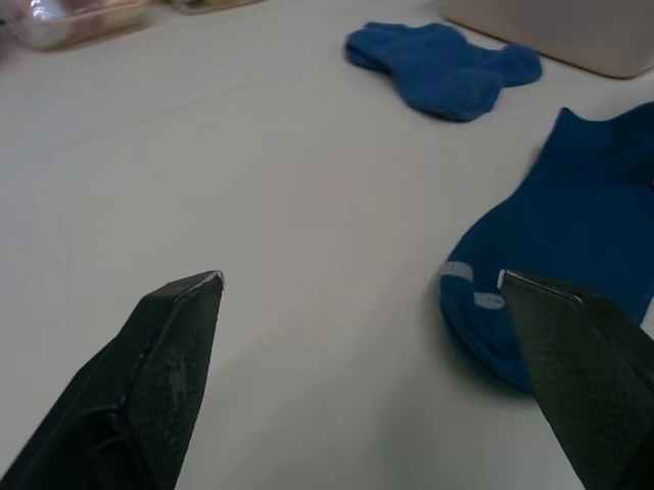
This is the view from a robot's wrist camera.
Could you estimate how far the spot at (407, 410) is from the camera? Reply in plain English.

From the lens, the spot at (407, 410) is about 13.8 centimeters away.

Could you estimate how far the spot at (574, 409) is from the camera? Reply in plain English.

From the lens, the spot at (574, 409) is about 7.2 centimeters away.

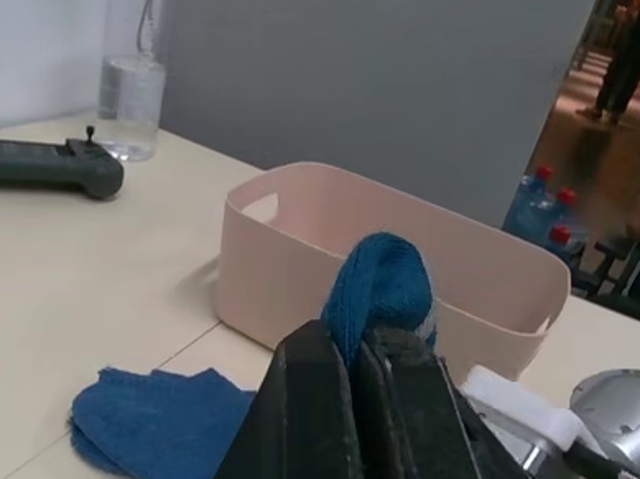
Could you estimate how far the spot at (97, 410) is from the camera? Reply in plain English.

From the lens, the spot at (97, 410) is about 35.9 centimeters away.

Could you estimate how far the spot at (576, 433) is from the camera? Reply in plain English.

From the lens, the spot at (576, 433) is about 26.6 centimeters away.

